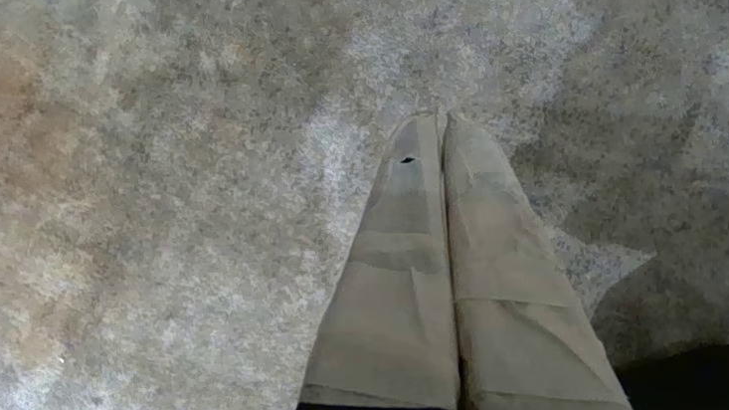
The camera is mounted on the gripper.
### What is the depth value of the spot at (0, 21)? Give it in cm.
around 45.8 centimeters

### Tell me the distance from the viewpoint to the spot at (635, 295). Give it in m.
around 0.498 meters

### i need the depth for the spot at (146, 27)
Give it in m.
around 0.451 meters

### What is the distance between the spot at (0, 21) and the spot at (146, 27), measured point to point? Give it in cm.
around 10.8 centimeters

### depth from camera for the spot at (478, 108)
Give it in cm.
around 45.5 centimeters

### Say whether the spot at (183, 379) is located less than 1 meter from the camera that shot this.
yep

